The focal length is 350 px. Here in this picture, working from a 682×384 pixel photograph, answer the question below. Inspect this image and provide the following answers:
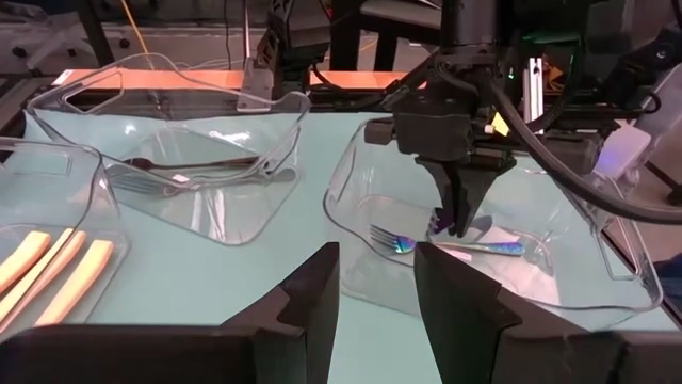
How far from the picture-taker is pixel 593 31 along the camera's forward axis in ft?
0.660

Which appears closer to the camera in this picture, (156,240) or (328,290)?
(328,290)

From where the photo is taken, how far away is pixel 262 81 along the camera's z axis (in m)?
0.571

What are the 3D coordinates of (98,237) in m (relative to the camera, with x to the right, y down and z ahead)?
(-0.253, 0.043, 0.352)

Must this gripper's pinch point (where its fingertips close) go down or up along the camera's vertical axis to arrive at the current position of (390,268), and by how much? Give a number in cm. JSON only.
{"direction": "down", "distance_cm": 5.7}

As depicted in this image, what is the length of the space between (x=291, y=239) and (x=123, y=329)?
34.6 centimetres

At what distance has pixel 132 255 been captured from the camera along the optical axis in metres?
0.348

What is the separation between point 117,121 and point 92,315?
0.290 meters

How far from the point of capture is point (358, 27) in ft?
2.720

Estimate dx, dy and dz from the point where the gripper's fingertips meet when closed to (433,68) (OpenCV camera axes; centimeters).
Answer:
(5.7, -11.5, 15.2)

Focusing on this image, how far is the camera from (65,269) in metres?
0.324

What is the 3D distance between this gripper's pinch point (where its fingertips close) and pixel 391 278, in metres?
0.252

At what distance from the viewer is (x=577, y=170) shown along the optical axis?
0.748ft

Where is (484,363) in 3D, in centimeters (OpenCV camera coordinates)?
(2.6, 3.1, 6.3)

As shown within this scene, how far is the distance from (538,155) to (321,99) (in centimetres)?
41.3

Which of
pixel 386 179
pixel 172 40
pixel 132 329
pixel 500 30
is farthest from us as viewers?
pixel 172 40

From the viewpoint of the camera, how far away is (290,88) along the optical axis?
1.760 feet

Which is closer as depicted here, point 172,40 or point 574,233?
point 574,233

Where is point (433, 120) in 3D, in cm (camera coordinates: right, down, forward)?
(5.9, -5.0, 22.9)

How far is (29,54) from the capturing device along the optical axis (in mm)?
2246

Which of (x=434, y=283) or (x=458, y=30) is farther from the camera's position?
(x=458, y=30)

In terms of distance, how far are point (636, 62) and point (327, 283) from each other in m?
0.764

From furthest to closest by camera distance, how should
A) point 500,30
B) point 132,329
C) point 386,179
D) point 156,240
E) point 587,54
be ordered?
point 386,179, point 156,240, point 500,30, point 587,54, point 132,329

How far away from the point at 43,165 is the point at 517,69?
0.427 meters

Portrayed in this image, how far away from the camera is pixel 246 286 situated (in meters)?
0.335

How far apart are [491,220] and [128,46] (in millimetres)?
2725

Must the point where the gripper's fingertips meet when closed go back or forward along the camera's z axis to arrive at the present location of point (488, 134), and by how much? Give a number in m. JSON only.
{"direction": "forward", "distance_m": 0.121}
